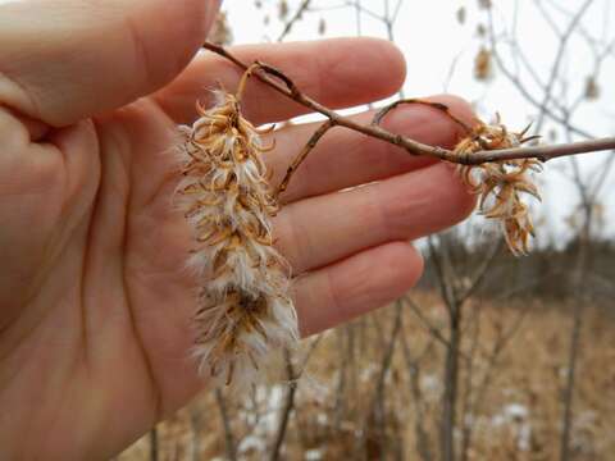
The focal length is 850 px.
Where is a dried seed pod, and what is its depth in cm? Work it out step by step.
Position in the image: (233, 245)
Endpoints: (218, 91), (249, 383)
Size in the image = √((249 − 218)² + (383 − 91)²) = 294 px
Physical size ≈ 6.8 cm
Depth = focal length × physical size ÷ size in the image = 850 × 6.8 ÷ 294 = 19.7 cm
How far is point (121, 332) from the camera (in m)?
0.258
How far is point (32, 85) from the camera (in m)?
0.208
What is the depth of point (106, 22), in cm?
20.8
